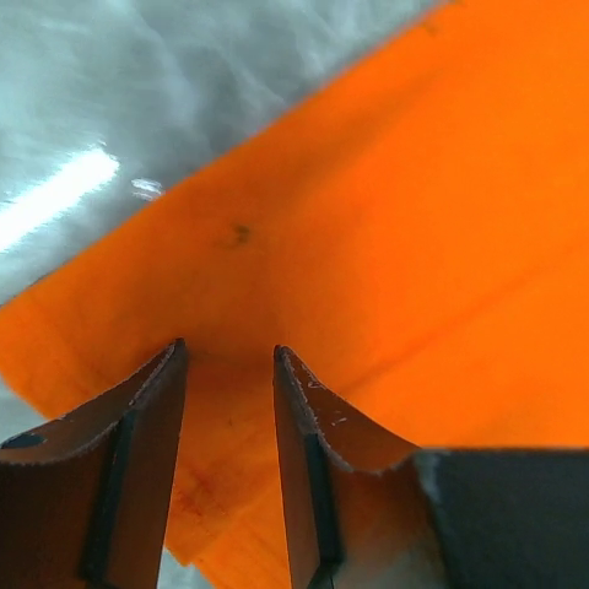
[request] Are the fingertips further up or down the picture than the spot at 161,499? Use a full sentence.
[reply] The fingertips are further up in the picture.
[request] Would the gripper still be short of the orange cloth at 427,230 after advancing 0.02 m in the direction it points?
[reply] yes
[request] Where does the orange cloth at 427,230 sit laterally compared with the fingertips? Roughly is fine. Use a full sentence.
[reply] With respect to the gripper tips, the lateral displacement of the orange cloth at 427,230 is 6 cm to the right.
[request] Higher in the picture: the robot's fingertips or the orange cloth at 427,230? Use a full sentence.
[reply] The orange cloth at 427,230 is higher in the picture.
